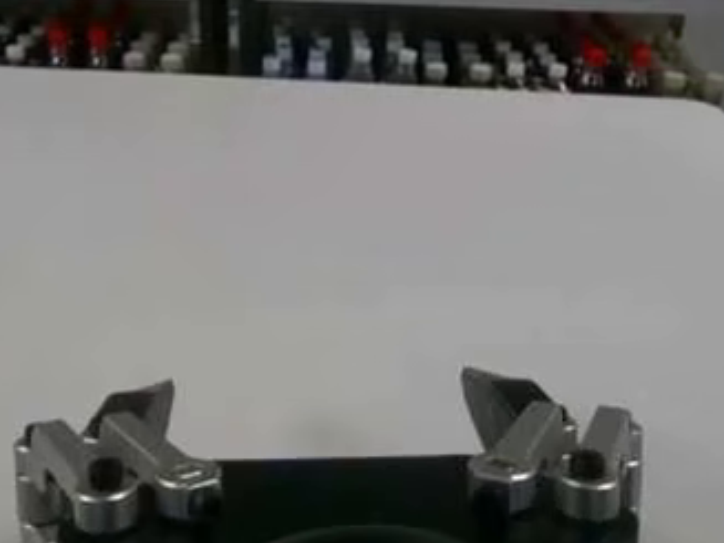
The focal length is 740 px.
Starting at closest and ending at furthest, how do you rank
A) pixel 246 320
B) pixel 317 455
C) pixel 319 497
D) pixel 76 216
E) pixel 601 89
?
pixel 319 497 < pixel 317 455 < pixel 246 320 < pixel 76 216 < pixel 601 89

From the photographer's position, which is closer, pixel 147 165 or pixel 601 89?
pixel 147 165

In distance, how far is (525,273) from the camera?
377mm

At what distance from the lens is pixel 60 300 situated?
333mm

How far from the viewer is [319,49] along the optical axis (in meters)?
1.36

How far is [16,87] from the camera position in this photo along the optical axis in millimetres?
546

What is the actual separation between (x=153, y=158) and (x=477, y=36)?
115.3cm

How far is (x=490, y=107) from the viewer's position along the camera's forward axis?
56.6 centimetres

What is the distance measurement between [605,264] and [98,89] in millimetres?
393

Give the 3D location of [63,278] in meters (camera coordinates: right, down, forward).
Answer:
(-0.146, 0.003, 0.348)

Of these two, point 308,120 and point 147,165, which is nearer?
point 147,165

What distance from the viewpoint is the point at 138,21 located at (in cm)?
141.2

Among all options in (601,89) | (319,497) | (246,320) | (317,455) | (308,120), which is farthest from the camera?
(601,89)

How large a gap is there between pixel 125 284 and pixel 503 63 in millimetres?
1156

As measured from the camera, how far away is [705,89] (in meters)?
1.33

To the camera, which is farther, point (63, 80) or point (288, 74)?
point (288, 74)

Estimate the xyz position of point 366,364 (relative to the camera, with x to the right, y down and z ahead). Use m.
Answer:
(0.001, 0.039, 0.313)

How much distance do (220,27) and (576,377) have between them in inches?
40.50

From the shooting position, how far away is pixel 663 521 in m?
0.26

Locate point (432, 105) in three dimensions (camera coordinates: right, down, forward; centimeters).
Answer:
(5.3, -12.8, 56.4)

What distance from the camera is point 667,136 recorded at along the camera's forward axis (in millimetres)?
537

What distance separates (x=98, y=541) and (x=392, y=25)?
4.622 feet

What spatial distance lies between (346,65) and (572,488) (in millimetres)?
1249
